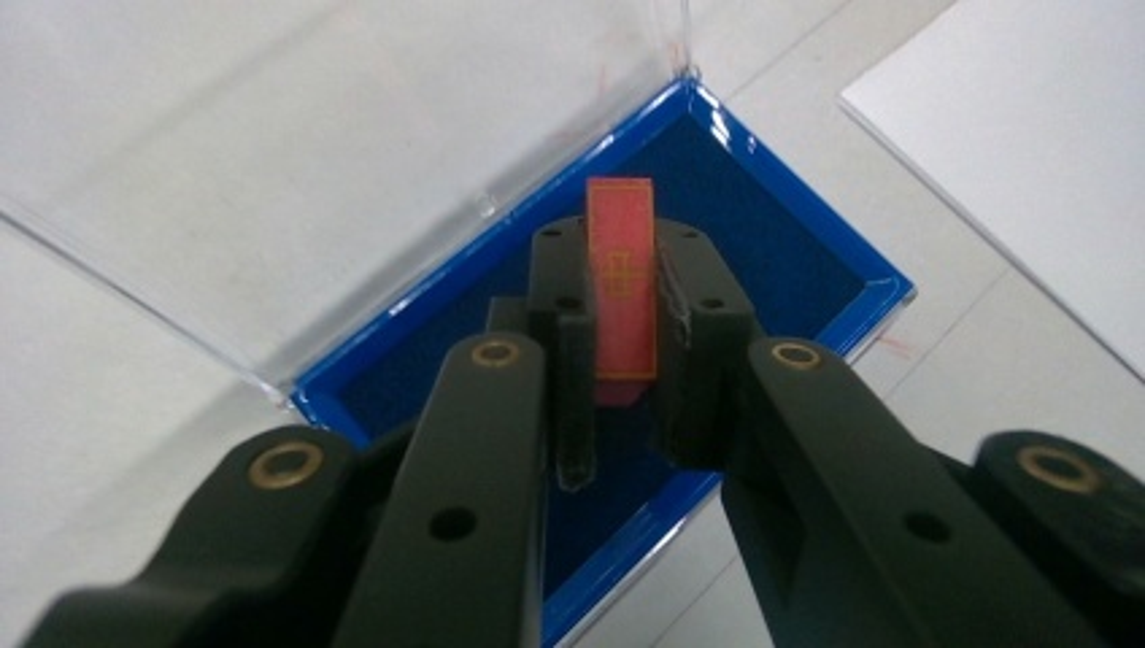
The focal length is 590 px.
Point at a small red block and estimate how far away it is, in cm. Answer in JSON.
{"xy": [622, 287], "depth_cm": 10.5}
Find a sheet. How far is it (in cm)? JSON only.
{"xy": [1027, 163], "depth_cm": 17.3}
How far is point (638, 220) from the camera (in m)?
0.107
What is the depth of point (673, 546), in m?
0.143
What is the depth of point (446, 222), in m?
0.163
